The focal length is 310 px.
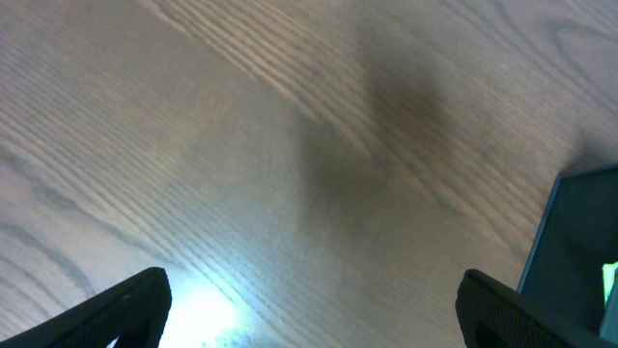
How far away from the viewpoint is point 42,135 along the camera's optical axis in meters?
0.288

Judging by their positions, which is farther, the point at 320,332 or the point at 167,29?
the point at 167,29

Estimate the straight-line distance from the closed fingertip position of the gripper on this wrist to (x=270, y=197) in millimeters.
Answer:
202

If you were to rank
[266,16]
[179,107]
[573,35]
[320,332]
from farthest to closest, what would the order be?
[573,35] > [266,16] > [179,107] > [320,332]

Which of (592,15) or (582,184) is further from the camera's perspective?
(592,15)

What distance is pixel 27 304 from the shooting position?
0.263 m

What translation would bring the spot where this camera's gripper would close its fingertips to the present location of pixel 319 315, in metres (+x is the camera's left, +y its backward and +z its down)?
(-0.008, -0.183, 0.092)

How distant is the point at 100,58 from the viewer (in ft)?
1.001

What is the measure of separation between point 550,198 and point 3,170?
521 millimetres

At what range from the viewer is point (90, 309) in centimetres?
6.6

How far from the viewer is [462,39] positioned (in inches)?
13.38

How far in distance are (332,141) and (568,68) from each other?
11.01 inches

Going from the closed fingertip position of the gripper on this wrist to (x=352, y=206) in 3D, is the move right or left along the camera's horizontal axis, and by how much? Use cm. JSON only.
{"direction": "right", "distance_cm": 4.0}

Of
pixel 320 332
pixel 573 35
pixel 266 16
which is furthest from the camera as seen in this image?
pixel 573 35

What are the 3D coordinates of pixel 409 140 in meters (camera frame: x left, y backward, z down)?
(-0.099, -0.314, -0.034)

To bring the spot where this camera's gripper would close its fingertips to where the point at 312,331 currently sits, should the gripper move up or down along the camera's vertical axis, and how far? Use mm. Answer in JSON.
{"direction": "down", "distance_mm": 104}

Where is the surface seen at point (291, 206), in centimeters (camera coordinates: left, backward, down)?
(1.9, -29.3, 3.0)

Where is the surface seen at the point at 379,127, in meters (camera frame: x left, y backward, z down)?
(-0.069, -0.314, -0.047)

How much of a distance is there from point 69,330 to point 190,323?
0.239 m

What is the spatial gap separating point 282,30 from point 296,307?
0.272 m

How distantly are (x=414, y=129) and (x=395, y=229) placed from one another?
0.337 ft

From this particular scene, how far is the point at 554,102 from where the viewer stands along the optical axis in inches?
13.17

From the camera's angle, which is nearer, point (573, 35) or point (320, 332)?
point (320, 332)

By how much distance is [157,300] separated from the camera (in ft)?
0.295

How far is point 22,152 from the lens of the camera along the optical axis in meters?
0.284

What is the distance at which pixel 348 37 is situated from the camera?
32.9 centimetres
